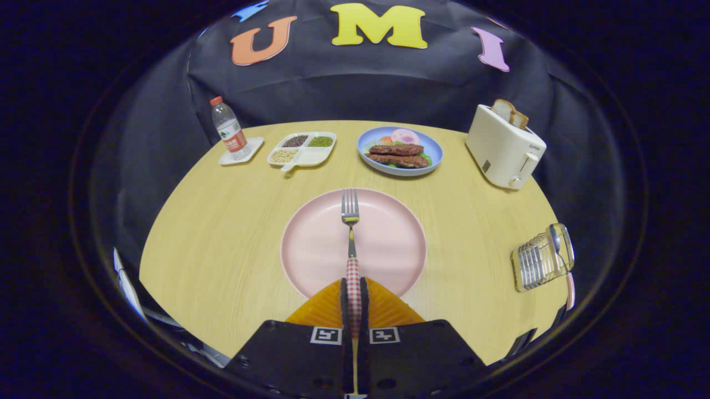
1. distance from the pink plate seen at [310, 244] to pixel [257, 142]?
43.1 centimeters
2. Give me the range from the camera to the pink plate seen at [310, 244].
25.1 centimeters
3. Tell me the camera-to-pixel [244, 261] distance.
23.0 centimeters
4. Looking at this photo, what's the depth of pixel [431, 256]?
24.2 centimeters
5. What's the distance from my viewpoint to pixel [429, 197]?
32.7 centimeters
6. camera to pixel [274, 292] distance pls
20.0 centimeters
